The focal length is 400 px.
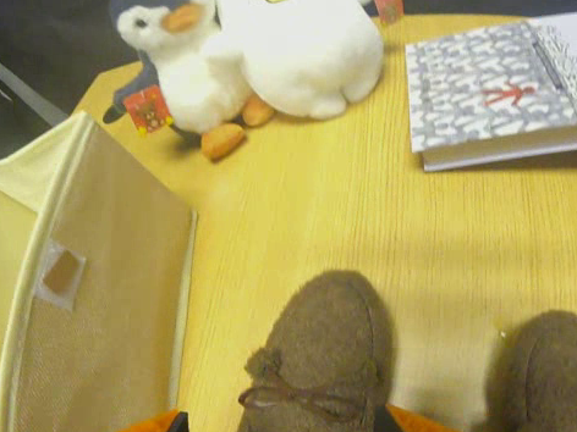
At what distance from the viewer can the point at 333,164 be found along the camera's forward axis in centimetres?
37.5

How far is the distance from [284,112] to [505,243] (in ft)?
0.92

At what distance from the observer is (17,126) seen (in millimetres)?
871

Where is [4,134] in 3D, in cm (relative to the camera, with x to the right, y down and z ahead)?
(-72.7, -26.5, 83.2)

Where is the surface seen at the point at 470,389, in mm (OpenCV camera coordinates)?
(128, 135, 233)

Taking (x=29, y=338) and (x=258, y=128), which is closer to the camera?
(x=29, y=338)

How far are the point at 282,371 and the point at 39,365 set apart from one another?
0.14 metres

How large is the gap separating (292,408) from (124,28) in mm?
374

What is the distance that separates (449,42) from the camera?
356mm

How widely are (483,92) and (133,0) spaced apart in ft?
1.03

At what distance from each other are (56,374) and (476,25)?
1.971ft

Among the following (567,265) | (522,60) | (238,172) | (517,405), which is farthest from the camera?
(238,172)

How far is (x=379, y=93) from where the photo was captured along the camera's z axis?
0.40 metres

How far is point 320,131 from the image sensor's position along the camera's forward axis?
0.40 m

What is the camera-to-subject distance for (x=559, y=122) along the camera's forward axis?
0.23 meters

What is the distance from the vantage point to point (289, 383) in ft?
0.68

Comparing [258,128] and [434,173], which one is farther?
[258,128]

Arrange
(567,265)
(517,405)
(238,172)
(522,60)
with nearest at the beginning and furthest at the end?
(517,405), (567,265), (522,60), (238,172)

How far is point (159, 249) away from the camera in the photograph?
32.9 cm

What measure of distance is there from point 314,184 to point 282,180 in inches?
1.36

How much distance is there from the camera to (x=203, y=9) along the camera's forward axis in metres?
0.32

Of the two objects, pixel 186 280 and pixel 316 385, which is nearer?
pixel 316 385

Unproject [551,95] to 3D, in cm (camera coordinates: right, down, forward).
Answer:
(20.2, -11.3, 25.0)
